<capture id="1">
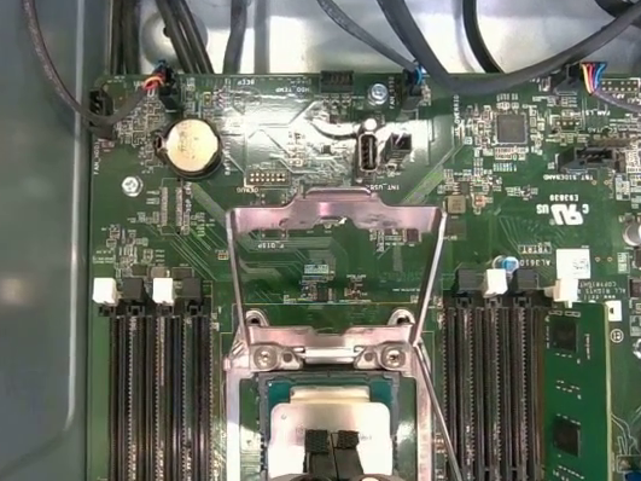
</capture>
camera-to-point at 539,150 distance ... 0.189 meters.
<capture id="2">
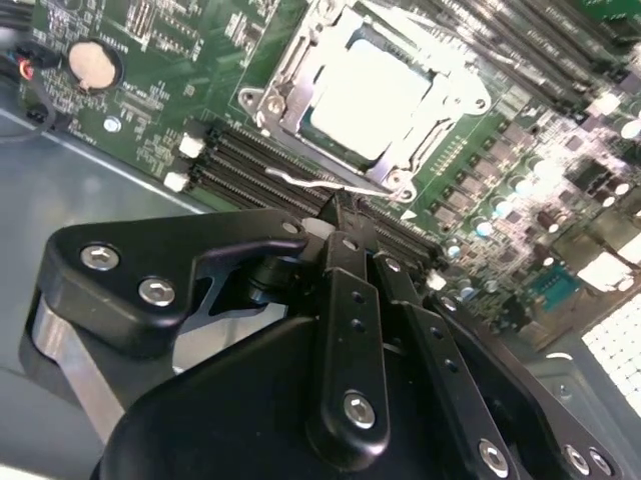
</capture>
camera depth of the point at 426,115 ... 0.183 meters.
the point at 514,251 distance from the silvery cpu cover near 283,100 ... 0.155 meters.
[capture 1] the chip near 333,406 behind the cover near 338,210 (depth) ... 0.034 meters.
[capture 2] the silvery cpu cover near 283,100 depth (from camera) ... 0.182 meters.
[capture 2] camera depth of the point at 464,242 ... 0.225 meters.
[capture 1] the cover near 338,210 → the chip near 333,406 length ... 0.075 meters.
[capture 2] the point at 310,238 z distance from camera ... 0.121 meters.
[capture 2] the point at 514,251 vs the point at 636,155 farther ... The point at 514,251.
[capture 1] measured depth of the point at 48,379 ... 0.152 meters.
